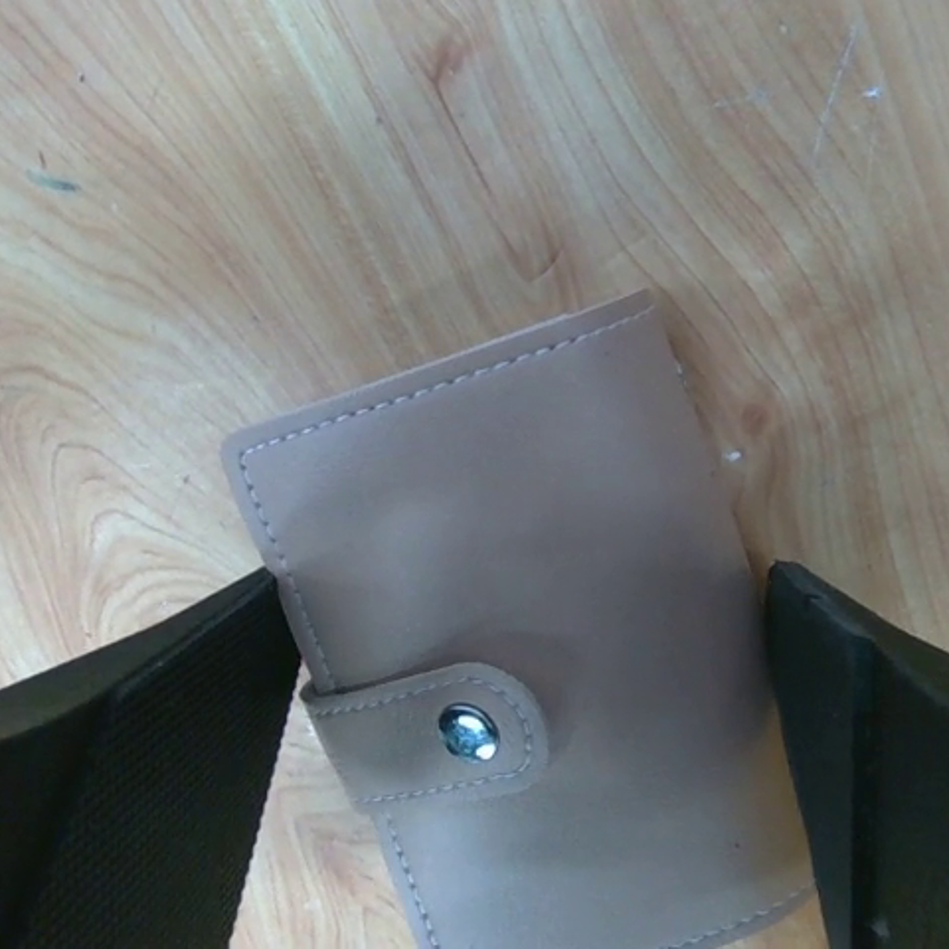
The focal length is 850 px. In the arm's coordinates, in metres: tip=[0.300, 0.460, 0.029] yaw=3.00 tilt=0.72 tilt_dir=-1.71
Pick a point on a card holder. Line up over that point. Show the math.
Card holder: at (515, 572)
Where the gripper would land: (537, 581)
Error right in the picture ~ -0.002 m
Error up in the picture ~ 0.008 m
Picture right, in the arm's axes = (cos(yaw), sin(yaw)) = (cos(3.00), sin(3.00)) = (-0.990, 0.141)
Picture up, in the arm's axes = (-sin(yaw), cos(yaw)) = (-0.141, -0.990)
Move = error right * picture right + error up * picture up = -0.002 * (-0.990, 0.141) + 0.008 * (-0.141, -0.990) = (0.001, -0.008) m
New position = tip + move = (0.300, 0.460) + (0.001, -0.008) = (0.301, 0.452) m
Length of the move = sqrt(0.001**2 + (-0.008)**2) = 0.008 m
Lined up before the move (within 0.02 m)? 0.008 < 0.02, so yes
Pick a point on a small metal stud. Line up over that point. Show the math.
Small metal stud: at (467, 732)
Where the gripper would land: (537, 581)
Error right in the picture ~ -0.010 m
Error up in the picture ~ -0.018 m
Picture right, in the arm's axes = (cos(yaw), sin(yaw)) = (cos(3.00), sin(3.00)) = (-0.990, 0.141)
Picture up, in the arm's axes = (-sin(yaw), cos(yaw)) = (-0.141, -0.990)
Move = error right * picture right + error up * picture up = -0.010 * (-0.990, 0.141) + (-0.018) * (-0.141, -0.990) = (0.012, 0.016) m
New position = tip + move = (0.300, 0.460) + (0.012, 0.016) = (0.312, 0.476) m
Length of the move = sqrt(0.012**2 + 0.016**2) = 0.02000 m
Lined up before the move (within 0.02 m)? 0.02000 >= 0.02, so no
